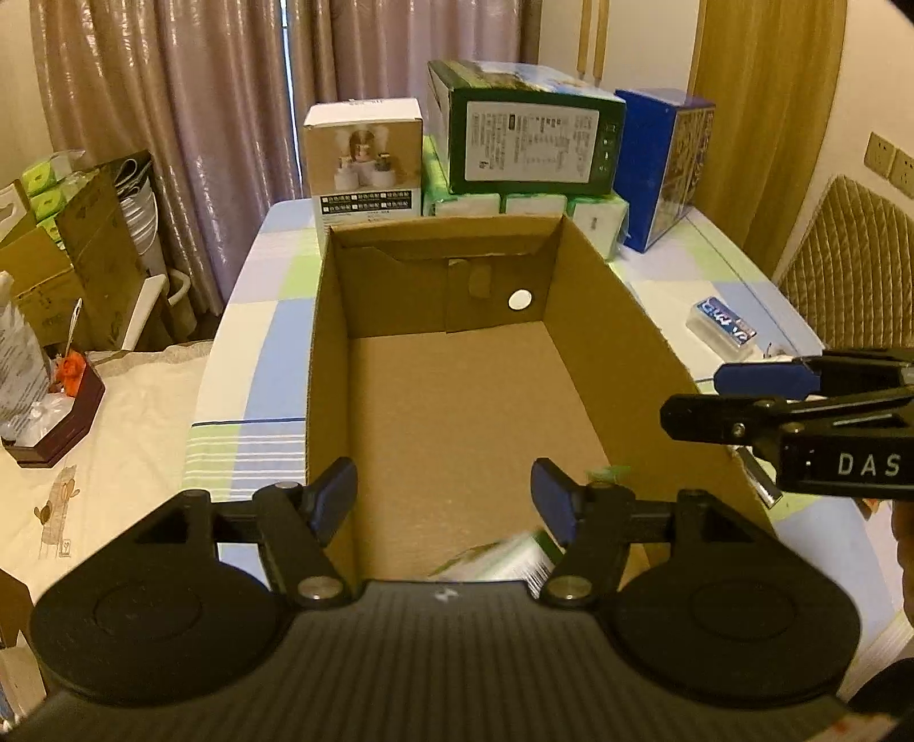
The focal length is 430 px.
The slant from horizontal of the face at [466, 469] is 2 degrees.
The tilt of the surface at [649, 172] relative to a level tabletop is 89 degrees.
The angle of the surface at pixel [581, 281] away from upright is 0 degrees.
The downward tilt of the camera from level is 48 degrees.
